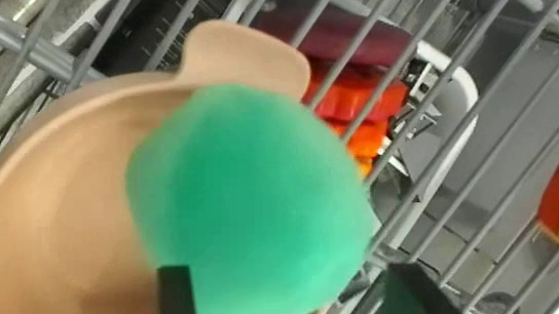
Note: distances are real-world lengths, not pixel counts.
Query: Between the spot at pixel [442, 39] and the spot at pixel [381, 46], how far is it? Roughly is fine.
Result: 32 cm
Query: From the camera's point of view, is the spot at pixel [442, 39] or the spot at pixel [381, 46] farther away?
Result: The spot at pixel [442, 39]
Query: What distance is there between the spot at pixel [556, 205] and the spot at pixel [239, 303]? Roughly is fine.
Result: 16 cm
